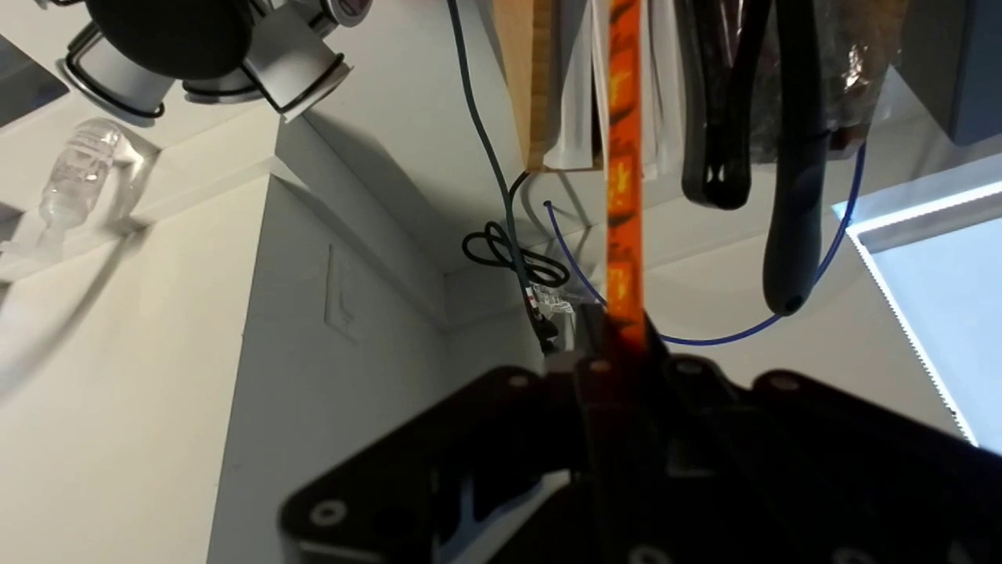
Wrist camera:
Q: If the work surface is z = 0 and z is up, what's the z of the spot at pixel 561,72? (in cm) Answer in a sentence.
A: The spot at pixel 561,72 is 38 cm above the work surface.
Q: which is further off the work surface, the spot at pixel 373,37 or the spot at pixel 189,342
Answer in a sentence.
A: The one that's higher is the spot at pixel 189,342.
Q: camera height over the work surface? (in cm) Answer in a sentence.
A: The camera is 60 cm above the work surface.
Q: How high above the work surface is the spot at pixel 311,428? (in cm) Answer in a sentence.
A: Relative to the work surface, the height of the spot at pixel 311,428 is 36 cm.
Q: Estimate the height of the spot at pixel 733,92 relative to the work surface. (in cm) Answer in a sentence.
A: The spot at pixel 733,92 is 40 cm above the work surface.
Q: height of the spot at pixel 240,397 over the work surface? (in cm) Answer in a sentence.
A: The spot at pixel 240,397 is 36 cm above the work surface.
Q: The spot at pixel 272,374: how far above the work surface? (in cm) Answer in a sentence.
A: Measured up from the work surface, the spot at pixel 272,374 is at 32 cm.
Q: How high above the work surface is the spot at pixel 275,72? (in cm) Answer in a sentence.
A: The spot at pixel 275,72 is 33 cm above the work surface.
